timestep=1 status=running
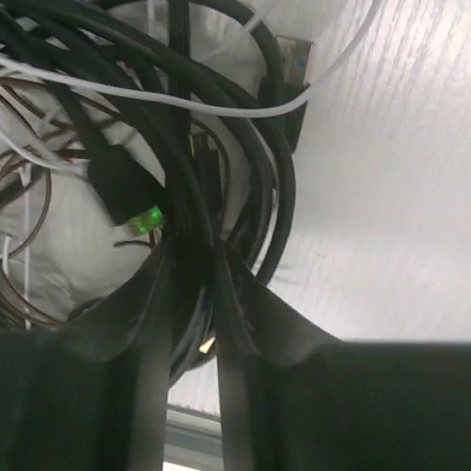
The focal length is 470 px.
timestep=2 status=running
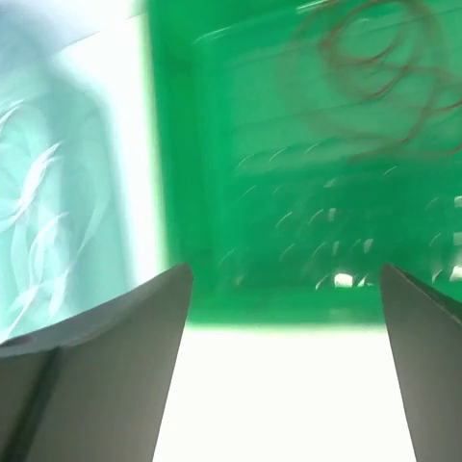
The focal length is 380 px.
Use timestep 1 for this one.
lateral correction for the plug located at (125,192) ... left
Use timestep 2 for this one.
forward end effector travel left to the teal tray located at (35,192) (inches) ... 7.9
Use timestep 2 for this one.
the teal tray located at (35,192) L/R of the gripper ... left
